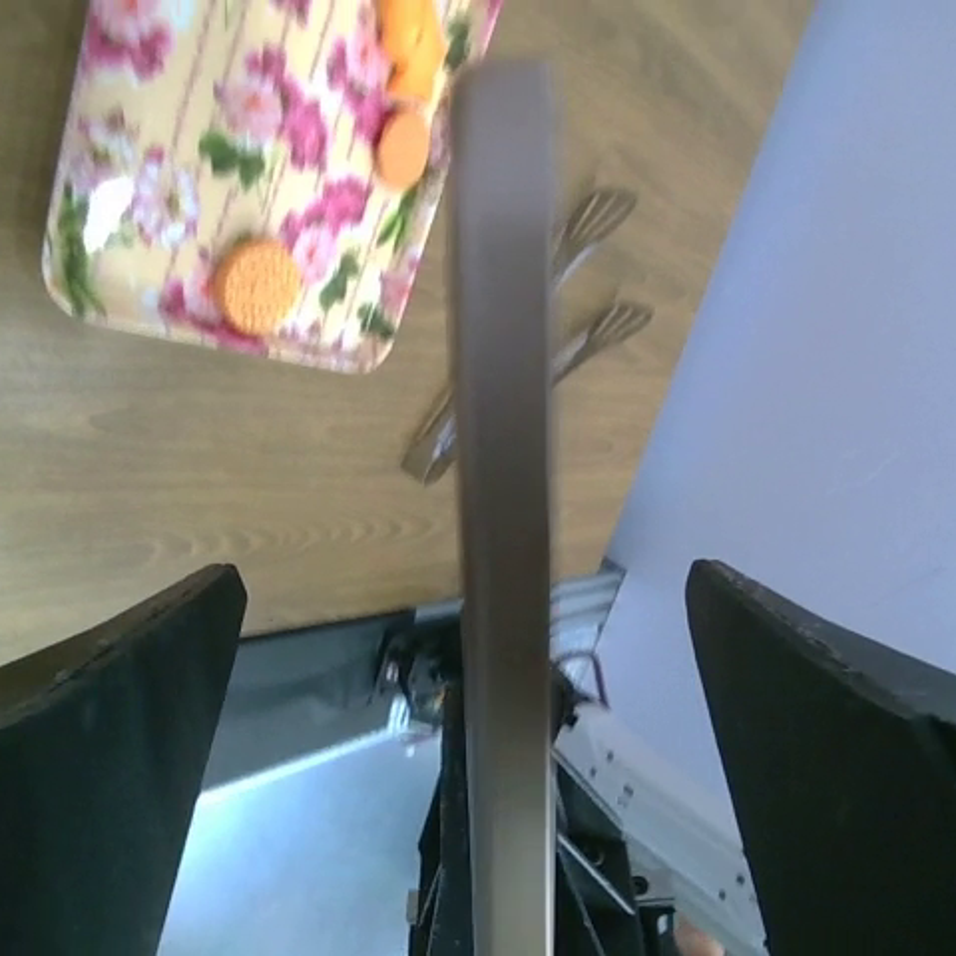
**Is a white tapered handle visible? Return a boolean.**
false

**Point to a flowered tray, then give the depth in inches.**
x=126, y=200, 13.7 inches

